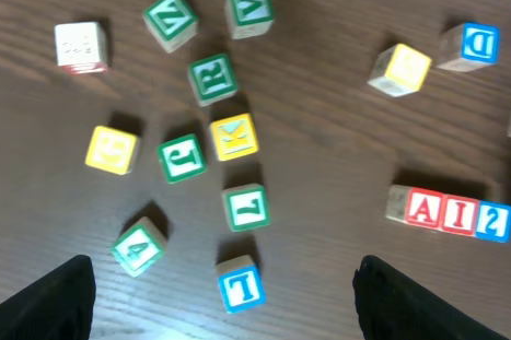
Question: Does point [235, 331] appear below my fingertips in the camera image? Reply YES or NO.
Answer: YES

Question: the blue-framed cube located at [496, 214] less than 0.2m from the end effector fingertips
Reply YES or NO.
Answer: NO

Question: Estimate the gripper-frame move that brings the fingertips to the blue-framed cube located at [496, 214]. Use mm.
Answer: right 221mm, down 99mm, forward 162mm

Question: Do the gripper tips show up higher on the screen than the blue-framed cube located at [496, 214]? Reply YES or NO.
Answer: NO

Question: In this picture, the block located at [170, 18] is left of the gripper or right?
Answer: left

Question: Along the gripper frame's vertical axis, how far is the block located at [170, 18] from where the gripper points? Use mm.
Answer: up 45mm

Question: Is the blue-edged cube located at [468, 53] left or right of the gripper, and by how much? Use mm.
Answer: right 200mm

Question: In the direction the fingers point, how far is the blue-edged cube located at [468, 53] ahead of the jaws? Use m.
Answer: around 0.221m

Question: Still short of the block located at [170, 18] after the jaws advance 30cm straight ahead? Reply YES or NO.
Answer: NO

